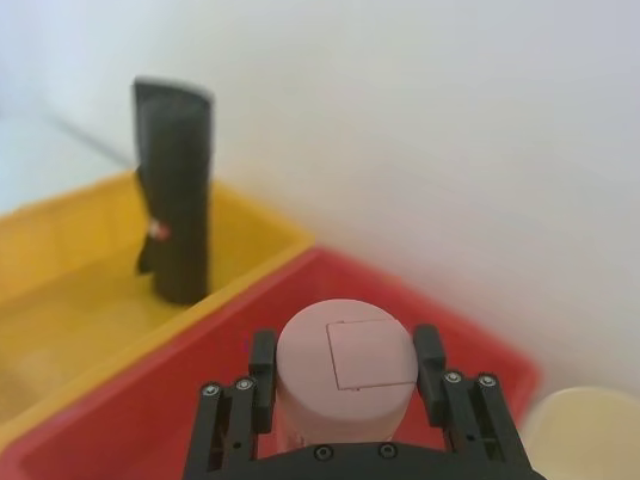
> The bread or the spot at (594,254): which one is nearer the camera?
I can't spot any bread.
> Need depth of the spot at (178,363) from the camera. Use m.
Roughly 0.258 metres.
> From the camera, how far is the pink jar? Use m.
Roughly 0.155 metres.
